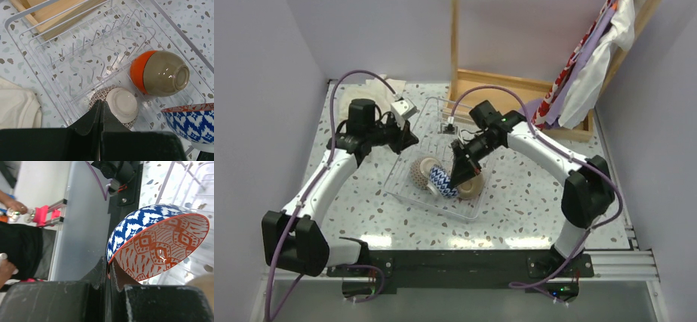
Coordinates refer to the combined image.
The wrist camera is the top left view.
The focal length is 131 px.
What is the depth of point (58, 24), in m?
0.339
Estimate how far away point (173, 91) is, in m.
0.274
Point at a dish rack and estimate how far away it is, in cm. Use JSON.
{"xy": [83, 50], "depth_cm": 37.6}
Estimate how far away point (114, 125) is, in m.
0.079
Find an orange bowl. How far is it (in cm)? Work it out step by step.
Location: (160, 73)
Edges: (129, 73), (189, 73)
Apparent size = 189 - 129 = 60 px
True size ≈ 13.1 cm
Depth = focal length · true size / apparent size = 131 · 13.1 / 60 = 28.6 cm
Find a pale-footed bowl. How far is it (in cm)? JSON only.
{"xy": [121, 105], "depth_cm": 24.9}
